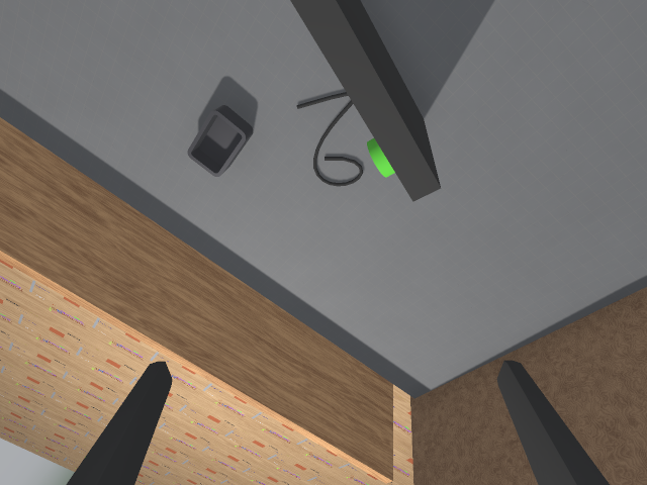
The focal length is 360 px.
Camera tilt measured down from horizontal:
55 degrees
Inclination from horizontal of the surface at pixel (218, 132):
0 degrees
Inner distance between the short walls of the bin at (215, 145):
2.9 in
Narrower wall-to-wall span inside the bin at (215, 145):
1.8 in
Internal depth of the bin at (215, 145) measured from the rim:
1.0 in
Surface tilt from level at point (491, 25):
0 degrees
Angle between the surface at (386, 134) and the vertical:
90 degrees
